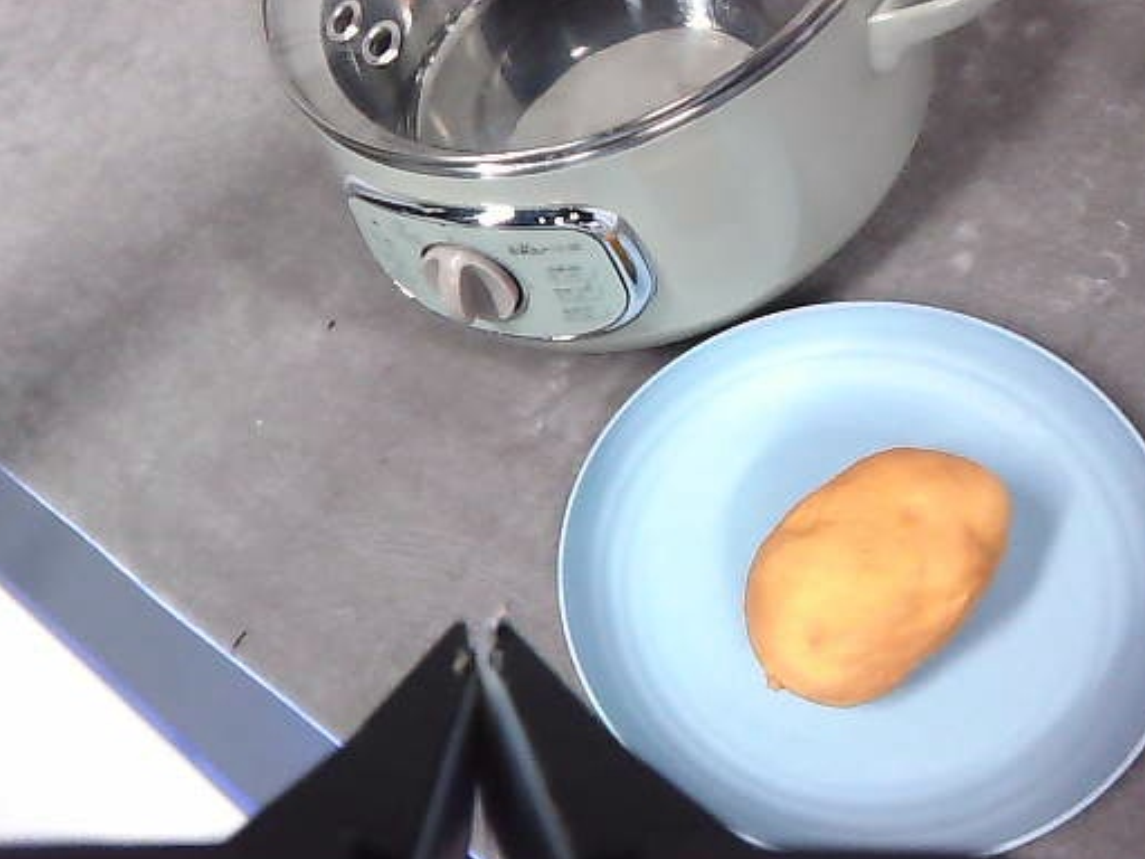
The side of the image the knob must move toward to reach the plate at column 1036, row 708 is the right.
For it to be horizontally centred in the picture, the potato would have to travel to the left.
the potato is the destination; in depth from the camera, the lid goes closer
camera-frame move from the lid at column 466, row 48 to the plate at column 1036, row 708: 18.5 cm to the right, 27.1 cm down and 14.6 cm back
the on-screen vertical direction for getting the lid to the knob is down
